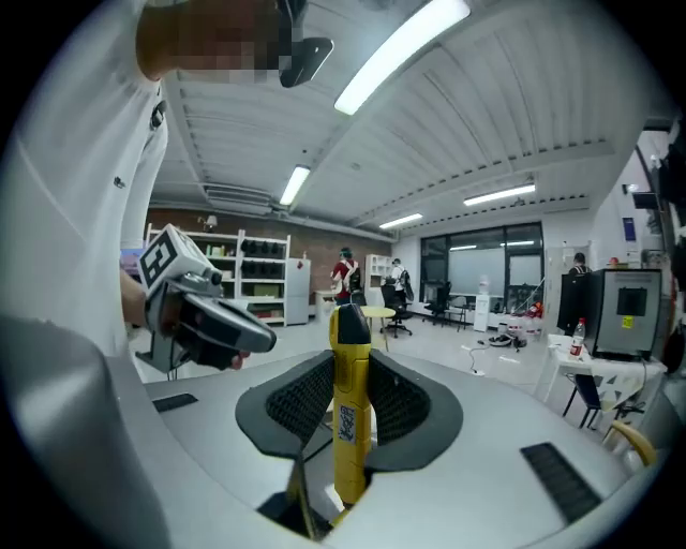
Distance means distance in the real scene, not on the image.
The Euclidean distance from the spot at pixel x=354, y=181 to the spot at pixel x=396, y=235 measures 3.11 metres.
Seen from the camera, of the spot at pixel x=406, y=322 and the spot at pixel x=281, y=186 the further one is the spot at pixel x=406, y=322.
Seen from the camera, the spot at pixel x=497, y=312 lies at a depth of 2.99 metres.
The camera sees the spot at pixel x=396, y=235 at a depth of 5.42 metres.
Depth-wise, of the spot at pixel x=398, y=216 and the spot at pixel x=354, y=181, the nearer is the spot at pixel x=354, y=181.
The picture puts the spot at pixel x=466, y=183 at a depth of 2.07 metres.
